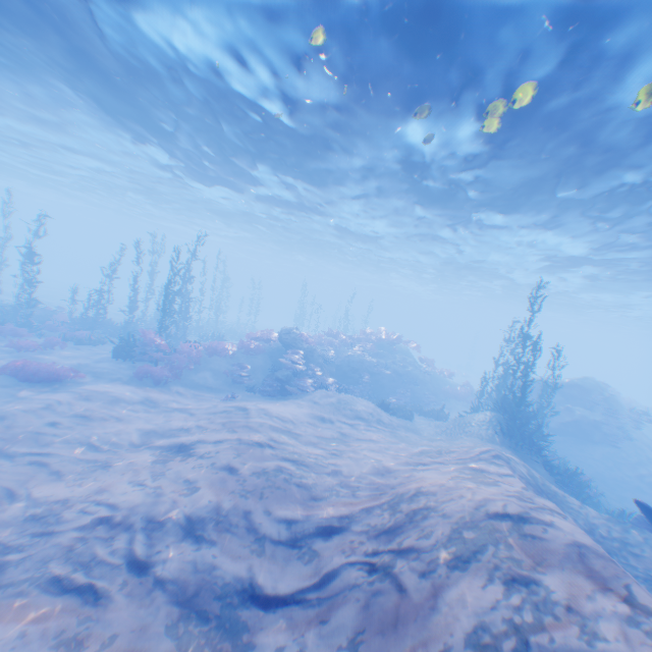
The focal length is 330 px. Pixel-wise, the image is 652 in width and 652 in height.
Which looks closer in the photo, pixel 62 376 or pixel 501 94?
pixel 501 94

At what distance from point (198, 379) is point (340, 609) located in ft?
46.9

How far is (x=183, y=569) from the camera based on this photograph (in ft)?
17.6

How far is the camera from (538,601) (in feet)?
12.2

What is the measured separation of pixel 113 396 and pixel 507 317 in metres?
85.2

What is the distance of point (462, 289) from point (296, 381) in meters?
41.5

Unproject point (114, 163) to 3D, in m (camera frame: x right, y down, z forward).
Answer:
(-16.50, -12.69, 25.45)

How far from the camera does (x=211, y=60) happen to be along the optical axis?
35.8 feet

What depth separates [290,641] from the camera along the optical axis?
4.45 m

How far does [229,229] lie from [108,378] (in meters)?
33.2

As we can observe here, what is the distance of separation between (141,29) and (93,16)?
1.50 metres

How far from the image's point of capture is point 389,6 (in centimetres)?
762

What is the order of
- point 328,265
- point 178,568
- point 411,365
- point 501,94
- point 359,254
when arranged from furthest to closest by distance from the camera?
point 328,265 → point 359,254 → point 411,365 → point 501,94 → point 178,568

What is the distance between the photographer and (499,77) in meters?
8.93

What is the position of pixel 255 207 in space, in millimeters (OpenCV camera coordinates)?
(-6312, -10581, 29062)

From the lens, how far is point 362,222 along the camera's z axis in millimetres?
26141

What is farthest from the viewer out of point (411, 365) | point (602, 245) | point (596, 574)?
point (411, 365)

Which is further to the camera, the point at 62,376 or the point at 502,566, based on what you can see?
the point at 62,376

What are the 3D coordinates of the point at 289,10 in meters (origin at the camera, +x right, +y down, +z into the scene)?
(-0.92, -8.05, 8.33)

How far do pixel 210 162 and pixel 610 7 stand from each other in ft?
63.6

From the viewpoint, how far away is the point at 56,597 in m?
4.67

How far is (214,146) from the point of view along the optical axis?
17828mm
